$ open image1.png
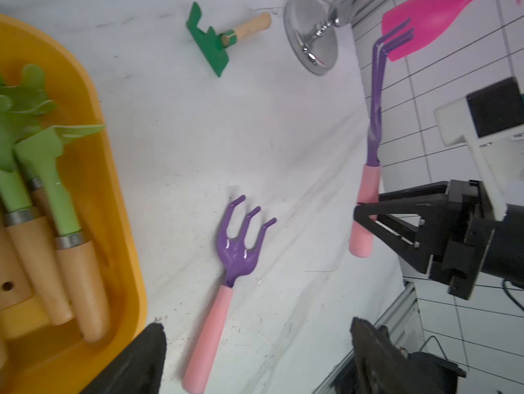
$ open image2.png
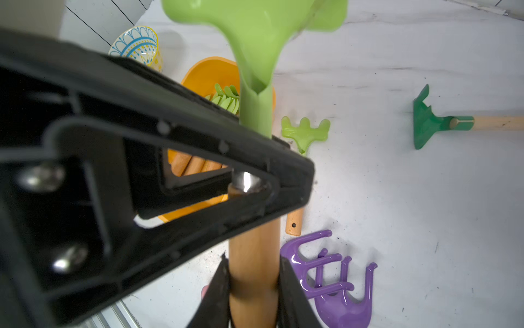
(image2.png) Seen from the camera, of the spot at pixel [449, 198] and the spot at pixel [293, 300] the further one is the spot at pixel [449, 198].
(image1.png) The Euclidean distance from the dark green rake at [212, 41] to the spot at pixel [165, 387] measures 387 mm.
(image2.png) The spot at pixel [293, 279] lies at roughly 76 mm from the camera.
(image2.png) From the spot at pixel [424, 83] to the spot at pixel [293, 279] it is 358 mm.
